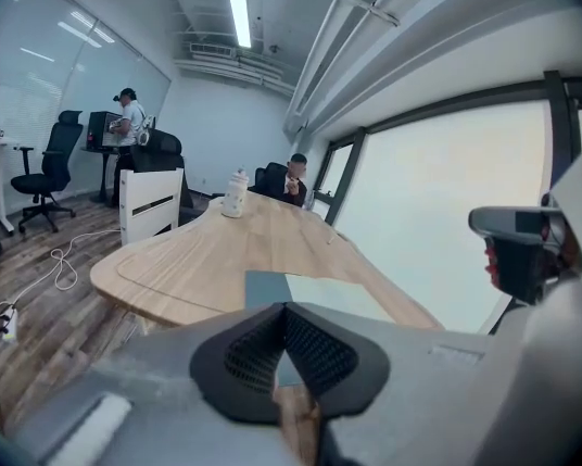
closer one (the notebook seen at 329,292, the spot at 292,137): The notebook seen at 329,292.
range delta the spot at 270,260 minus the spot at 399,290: -8.6 cm.
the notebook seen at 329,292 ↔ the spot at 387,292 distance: 22.9 cm.
